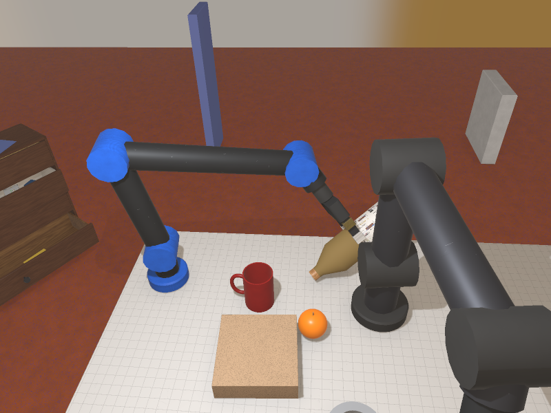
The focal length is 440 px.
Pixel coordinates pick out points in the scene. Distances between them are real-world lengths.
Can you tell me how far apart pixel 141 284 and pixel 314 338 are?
490 mm

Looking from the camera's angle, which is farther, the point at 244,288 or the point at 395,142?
the point at 244,288

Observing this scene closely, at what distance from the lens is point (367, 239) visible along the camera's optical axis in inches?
43.53

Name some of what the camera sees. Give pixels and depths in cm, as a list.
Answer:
- box [256, 357]: 93.4 cm
- mug [254, 292]: 104.4 cm

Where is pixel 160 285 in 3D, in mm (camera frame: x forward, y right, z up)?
(1127, -297, -204)

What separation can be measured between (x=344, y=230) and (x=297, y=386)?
0.417 metres

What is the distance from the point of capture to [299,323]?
1.009m

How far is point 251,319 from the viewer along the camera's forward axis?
101.2 centimetres

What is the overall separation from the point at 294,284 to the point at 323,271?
0.087m

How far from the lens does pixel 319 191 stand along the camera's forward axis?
1083mm

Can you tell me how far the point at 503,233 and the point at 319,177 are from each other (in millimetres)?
1768

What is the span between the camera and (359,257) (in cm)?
101.5

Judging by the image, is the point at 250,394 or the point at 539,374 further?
the point at 250,394

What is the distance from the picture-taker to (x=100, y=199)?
9.015ft

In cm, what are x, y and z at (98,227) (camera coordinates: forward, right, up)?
(253.2, -102.7, -12.2)

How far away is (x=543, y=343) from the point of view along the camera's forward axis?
532mm

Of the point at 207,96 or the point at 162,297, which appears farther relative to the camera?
the point at 207,96

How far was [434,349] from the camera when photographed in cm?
99.4
